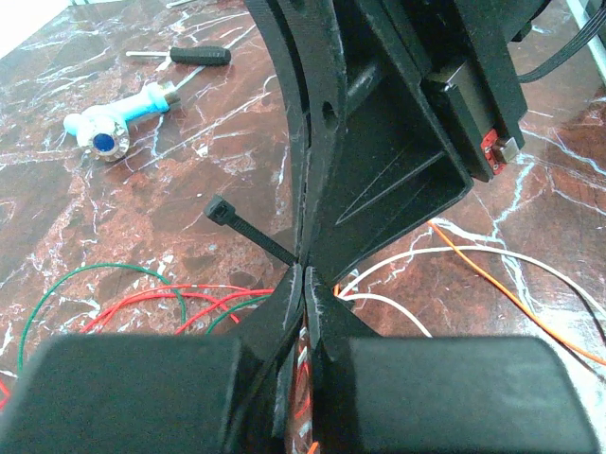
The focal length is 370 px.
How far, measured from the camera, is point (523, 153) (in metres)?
0.251

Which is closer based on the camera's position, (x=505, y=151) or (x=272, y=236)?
(x=505, y=151)

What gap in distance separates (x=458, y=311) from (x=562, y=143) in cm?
15.3

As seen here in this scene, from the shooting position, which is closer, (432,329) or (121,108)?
(432,329)

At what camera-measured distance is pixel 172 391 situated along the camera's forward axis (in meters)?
0.032

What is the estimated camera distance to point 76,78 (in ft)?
1.426

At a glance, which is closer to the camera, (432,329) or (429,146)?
(429,146)

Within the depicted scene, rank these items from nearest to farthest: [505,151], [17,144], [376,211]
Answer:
1. [505,151]
2. [376,211]
3. [17,144]

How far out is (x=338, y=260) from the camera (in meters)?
0.152

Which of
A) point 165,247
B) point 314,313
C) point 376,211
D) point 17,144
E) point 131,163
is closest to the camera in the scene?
point 314,313

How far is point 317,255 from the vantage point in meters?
0.145

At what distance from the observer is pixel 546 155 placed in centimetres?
24.7

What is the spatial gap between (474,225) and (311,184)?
0.135m

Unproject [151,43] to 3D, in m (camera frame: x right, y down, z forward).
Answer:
(-0.191, -0.233, 0.461)

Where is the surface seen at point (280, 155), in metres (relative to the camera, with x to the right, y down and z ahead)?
(-0.018, -0.057, 0.290)

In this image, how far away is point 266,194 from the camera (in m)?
0.266

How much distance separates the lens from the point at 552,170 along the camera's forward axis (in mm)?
239

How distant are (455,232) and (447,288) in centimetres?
4.0

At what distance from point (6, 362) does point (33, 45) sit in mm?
498

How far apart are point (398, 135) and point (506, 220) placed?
12.7cm

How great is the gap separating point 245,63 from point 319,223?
1.028 ft

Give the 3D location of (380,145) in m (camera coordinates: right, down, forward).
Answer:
(0.027, -0.030, 0.133)

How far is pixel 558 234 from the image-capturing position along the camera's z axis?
21.0cm
